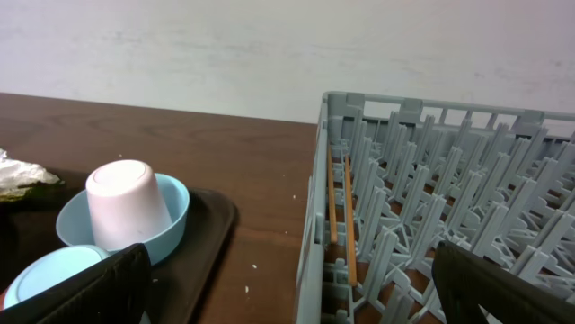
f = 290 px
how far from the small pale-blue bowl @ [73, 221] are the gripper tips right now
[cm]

The small pale-blue bowl @ [73, 221] lies roughly 27.3 centimetres from the fingertips.

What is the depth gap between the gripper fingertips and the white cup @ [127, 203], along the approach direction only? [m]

In the gripper's forward direction, the gap from the tips to the white cup @ [127, 203] measures 0.138 metres.

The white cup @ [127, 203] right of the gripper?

nope

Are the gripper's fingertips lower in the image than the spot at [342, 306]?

Nope.

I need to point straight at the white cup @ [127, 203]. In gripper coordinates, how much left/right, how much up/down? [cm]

Aligning the claw with the white cup @ [127, 203] in the tool frame takes 13.6 centimetres left and 6.6 centimetres down.

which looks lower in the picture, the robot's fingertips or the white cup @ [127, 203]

The robot's fingertips are lower in the picture.

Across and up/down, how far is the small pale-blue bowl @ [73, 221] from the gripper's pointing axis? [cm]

The sideways and vertical offset from the gripper's axis to the small pale-blue bowl @ [73, 221] is 20.4 centimetres left and 9.7 centimetres down.

